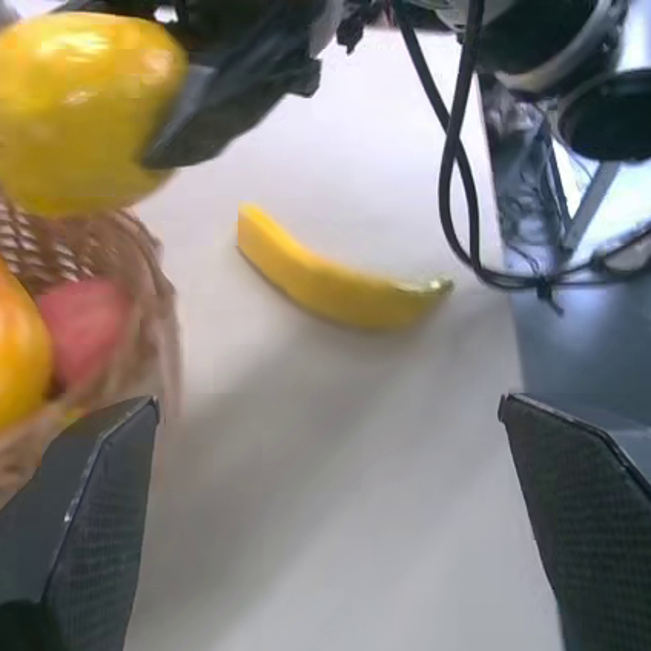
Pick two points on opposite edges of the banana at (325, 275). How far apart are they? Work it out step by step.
True size ≈ 12.7 cm
Edge pixels: (238, 242), (426, 314)
Size in pixels = √((426 − 238)² + (314 − 242)²) = 201 px
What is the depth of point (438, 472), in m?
0.290
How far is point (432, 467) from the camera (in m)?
0.292
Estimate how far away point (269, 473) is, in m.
0.288
